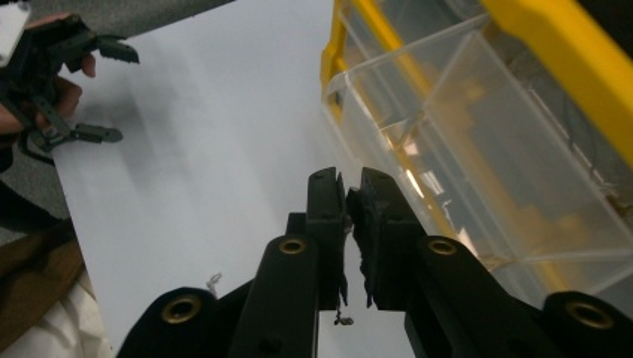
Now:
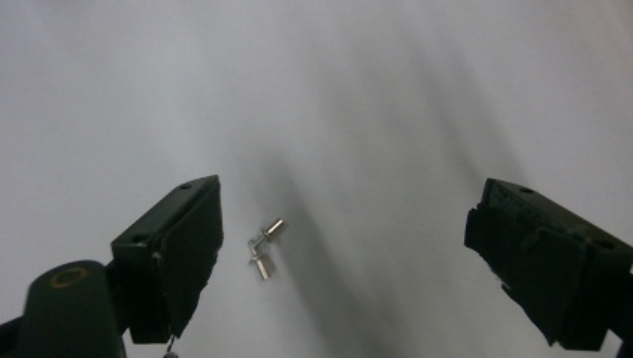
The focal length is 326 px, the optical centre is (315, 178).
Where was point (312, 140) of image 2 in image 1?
[234, 243]
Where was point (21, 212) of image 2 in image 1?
[125, 274]
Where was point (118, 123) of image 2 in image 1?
[162, 239]
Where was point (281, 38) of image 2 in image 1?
[224, 204]
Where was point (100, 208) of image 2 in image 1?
[153, 271]
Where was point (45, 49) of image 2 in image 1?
[138, 213]
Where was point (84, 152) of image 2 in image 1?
[149, 250]
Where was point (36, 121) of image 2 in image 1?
[133, 239]
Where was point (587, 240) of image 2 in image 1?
on the gripper
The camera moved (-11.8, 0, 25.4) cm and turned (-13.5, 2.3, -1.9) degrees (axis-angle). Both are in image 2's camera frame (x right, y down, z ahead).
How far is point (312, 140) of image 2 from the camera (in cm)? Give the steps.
Match in image 1: (234, 243)
Lens distortion: small
Without the rotation = (234, 243) rotated by (13.5, -2.3, 1.9) degrees = (221, 163)
Parallax in x = 221 - 312 = -91 px
Pixels from centre = 221 - 315 = -94 px
Depth = (focal length · move right - pixels from centre · move ahead) / parallax = (326 · (-11.8) - (-94) · 25.4) / (-91) = (-3846.8 - (-2387.6)) / (-91) = -1459.2 / (-91) = 16.0 cm
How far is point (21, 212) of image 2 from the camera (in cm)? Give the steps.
Match in image 1: (125, 274)
Lens distortion: small
Without the rotation = (125, 274) rotated by (13.5, -2.3, 1.9) degrees = (113, 189)
Parallax in x = 113 - 21 = 92 px
Pixels from centre = 113 - 315 = -202 px
Depth = (focal length · move right - pixels from centre · move ahead) / parallax = (326 · (-11.8) - (-202) · 25.4) / 92 = (-3846.8 - (-5130.8)) / 92 = 1284 / 92 = 14.0 cm
